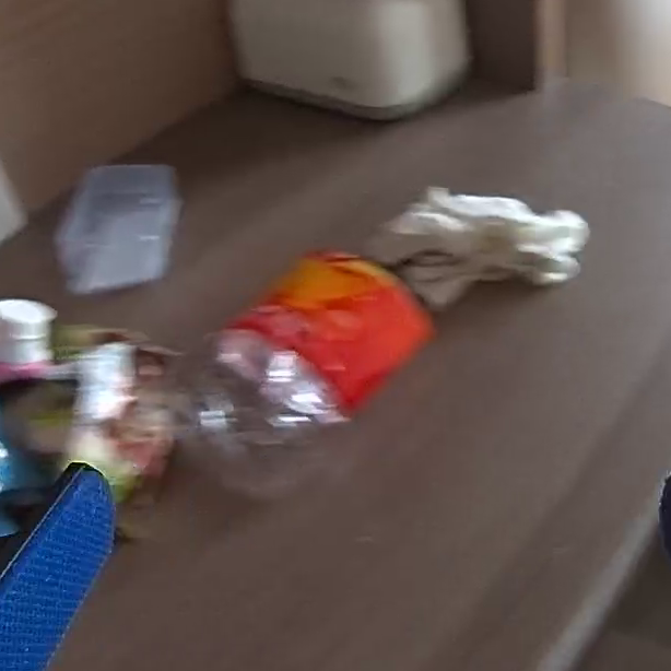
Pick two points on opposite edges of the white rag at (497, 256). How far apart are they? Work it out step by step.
Actual span ≈ 10.4 cm
Opposite edges: (372, 238), (578, 269)
Span in the image = √((578 - 372)² + (269 - 238)²) = 208 px
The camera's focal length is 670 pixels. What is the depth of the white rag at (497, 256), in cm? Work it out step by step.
Distance = focal length · actual span / span in the image = 670 · 10.4 / 208 = 33.5 cm
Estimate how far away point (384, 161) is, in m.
0.436
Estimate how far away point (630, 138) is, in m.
0.426
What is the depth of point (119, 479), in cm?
22.9
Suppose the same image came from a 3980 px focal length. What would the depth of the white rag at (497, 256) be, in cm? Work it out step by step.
Distance = focal length · actual span / span in the image = 3980 · 10.4 / 208 = 199.0 cm
